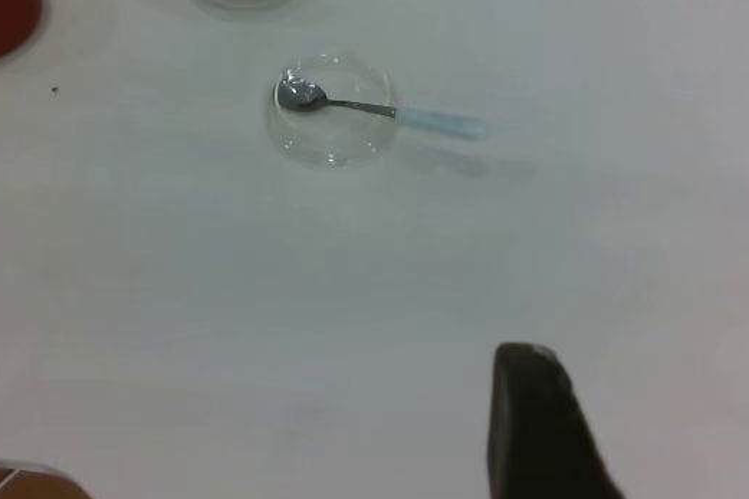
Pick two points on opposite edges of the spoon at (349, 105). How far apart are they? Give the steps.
Real size ≈ 13.4 cm
Endpoints: (278, 89), (481, 137)
Size in the image = √((481 - 278)² + (137 - 89)²) = 209 px
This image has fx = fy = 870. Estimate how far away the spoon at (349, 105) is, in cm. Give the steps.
Depth = focal length × real size / size in the image = 870 × 13.4 / 209 = 55.8 cm
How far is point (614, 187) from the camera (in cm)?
53.2
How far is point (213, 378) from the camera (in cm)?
47.8
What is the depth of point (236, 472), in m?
0.452
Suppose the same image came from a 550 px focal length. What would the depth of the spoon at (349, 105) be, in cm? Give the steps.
Depth = focal length × real size / size in the image = 550 × 13.4 / 209 = 35.3 cm
